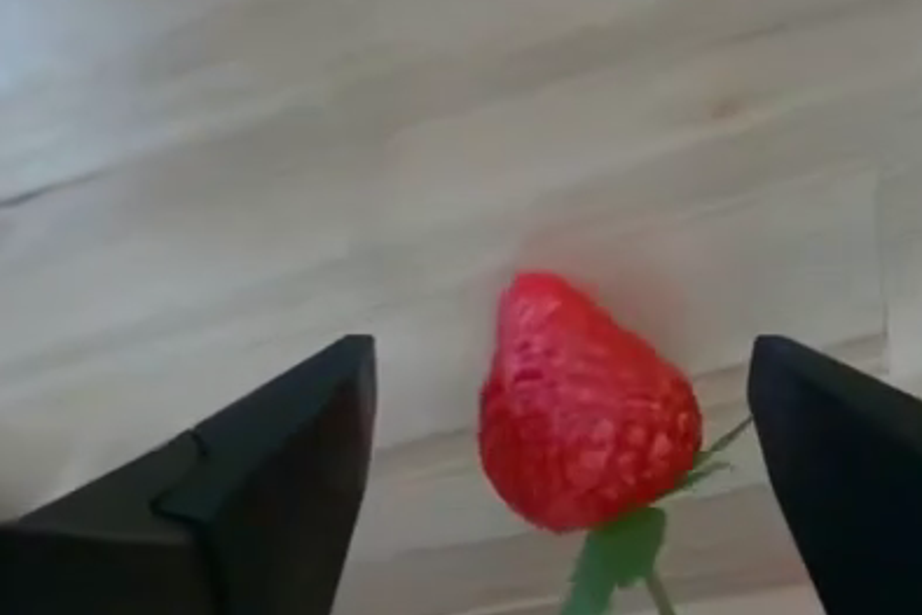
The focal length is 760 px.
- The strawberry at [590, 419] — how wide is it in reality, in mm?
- about 29 millimeters
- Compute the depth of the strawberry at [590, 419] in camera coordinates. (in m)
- about 0.099 meters
